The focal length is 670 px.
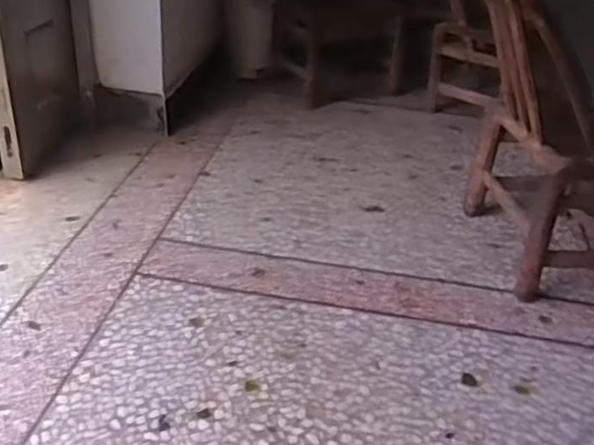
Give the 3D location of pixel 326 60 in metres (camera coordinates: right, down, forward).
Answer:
(0.103, -0.559, 2.296)

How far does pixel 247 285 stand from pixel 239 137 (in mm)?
754

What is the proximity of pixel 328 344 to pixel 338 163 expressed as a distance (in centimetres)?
76.3

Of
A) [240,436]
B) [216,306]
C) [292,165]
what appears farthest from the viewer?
[292,165]

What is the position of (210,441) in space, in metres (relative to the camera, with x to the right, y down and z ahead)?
(-0.135, 0.339, 1.053)

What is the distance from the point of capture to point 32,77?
1.672 metres

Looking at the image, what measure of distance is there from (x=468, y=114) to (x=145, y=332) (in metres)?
1.418

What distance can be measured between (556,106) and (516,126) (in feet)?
0.595

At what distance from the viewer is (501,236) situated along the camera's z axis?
163.3 cm

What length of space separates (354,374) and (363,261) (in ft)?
1.192

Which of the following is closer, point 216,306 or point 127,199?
point 216,306

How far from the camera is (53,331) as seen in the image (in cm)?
123.8

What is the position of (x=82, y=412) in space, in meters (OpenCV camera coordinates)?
(-0.344, 0.304, 1.080)

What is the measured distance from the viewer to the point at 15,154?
1.674 meters

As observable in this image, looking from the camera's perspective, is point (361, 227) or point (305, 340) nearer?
point (305, 340)

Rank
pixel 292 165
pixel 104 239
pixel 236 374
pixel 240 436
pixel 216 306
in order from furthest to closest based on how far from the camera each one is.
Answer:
pixel 292 165, pixel 104 239, pixel 216 306, pixel 236 374, pixel 240 436

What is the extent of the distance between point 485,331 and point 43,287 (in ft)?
2.900

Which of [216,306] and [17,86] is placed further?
[17,86]

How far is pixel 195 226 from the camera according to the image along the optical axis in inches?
61.76

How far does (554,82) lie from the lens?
1.244m

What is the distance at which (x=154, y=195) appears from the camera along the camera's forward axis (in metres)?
1.670

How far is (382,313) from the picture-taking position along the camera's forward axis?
136.0cm

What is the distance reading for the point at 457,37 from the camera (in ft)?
7.285
